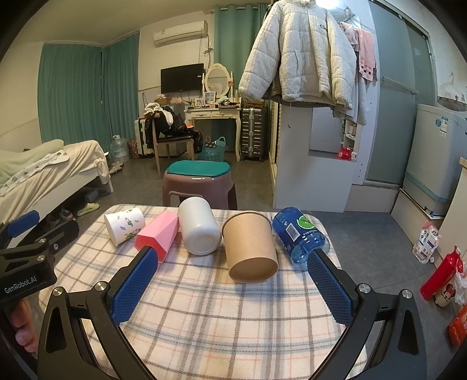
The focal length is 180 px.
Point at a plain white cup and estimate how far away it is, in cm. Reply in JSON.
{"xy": [199, 229], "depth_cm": 28.5}
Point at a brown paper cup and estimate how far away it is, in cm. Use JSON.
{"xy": [249, 245], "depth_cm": 23.7}
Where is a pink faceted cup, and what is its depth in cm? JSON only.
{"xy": [159, 234], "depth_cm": 27.9}
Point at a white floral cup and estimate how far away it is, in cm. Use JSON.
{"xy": [125, 225], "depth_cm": 31.0}
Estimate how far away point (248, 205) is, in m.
1.430
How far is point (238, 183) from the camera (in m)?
1.775
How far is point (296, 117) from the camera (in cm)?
100.5
